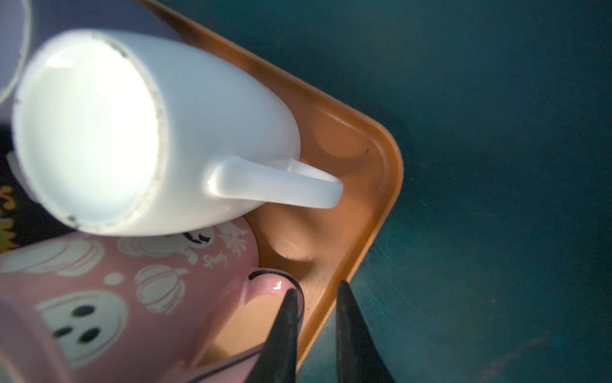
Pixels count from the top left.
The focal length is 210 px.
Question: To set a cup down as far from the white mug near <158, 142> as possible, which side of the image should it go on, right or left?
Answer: right

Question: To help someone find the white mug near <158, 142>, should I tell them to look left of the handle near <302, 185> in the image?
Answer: yes

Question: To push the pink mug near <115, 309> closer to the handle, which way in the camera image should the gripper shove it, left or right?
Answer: right

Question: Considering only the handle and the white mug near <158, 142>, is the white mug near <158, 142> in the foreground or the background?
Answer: the foreground

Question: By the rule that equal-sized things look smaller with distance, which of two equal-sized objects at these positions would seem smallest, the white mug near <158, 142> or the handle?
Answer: the handle

